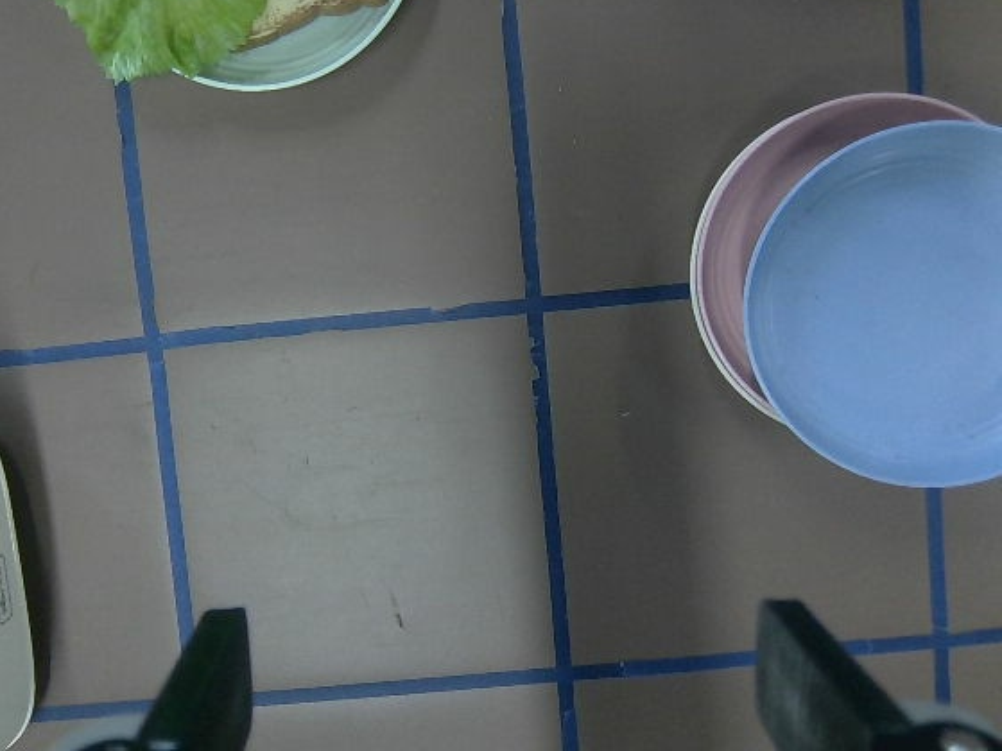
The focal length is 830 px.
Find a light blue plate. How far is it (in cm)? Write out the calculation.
Pixel: (872, 298)
Opposite edges: (872, 135), (872, 477)
Size in the image = 477 - 135 = 342 px
Actual size ~ 19.4 cm
Depth = focal length * actual size / size in the image = 830 * 19.4 / 342 = 47.1 cm
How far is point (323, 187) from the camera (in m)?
0.519
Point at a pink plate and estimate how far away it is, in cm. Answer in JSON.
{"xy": [773, 164], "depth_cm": 49.4}
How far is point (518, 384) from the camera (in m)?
0.526
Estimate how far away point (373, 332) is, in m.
0.525
